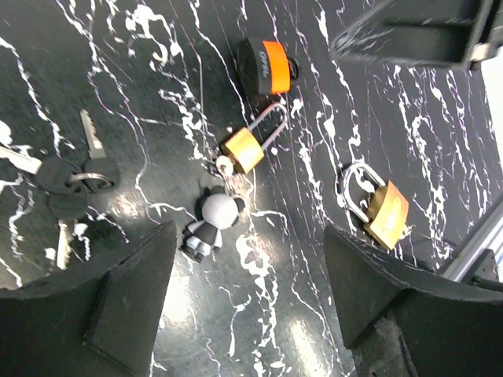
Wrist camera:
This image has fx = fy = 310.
<question>If you want to line up with the key at (100, 164), is it a left or a right move? Reply in plain English.</question>
<answer>Left!</answer>
<question>How far would my fingertips travel in a straight line to get to the brass padlock at (385, 220)? Reply in plain English.</question>
<answer>Looks like 248 millimetres.</answer>
<question>Guess how far the key at (100, 164) is from the lens. Reply in plain English.</question>
<answer>Maybe 197 millimetres.</answer>
